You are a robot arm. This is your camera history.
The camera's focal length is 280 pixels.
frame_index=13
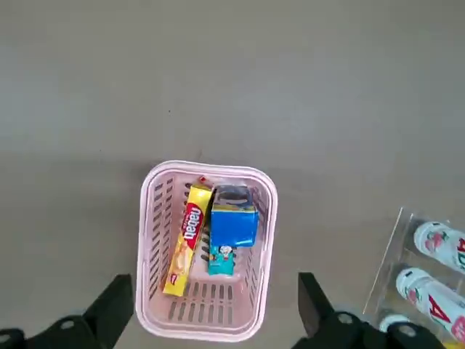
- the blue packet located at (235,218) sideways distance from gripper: right by 0.010 m
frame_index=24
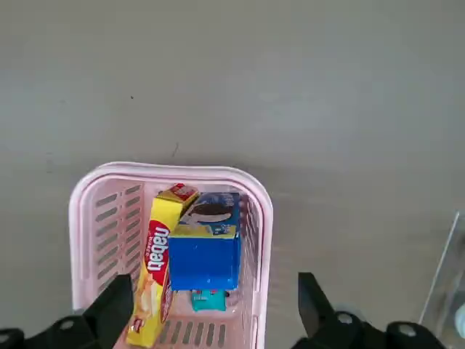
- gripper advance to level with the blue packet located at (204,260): 0.092 m
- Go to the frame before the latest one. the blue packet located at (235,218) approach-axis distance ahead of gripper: 0.233 m
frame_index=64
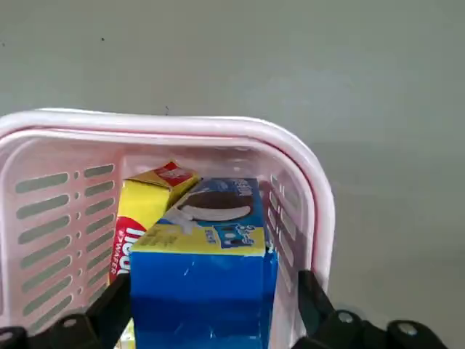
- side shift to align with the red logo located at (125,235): left by 0.072 m
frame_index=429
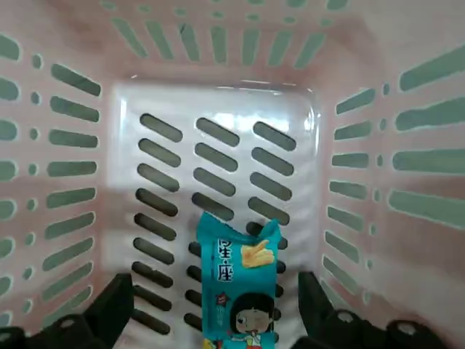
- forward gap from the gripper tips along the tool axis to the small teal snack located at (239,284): 0.014 m
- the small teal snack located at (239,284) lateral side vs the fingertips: right
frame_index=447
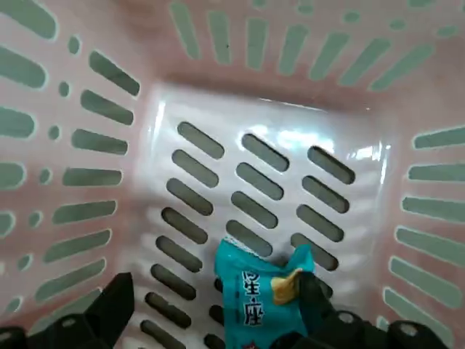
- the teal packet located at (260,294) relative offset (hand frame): right by 0.023 m / down by 0.010 m / back by 0.003 m
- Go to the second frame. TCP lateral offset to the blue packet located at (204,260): left by 0.018 m
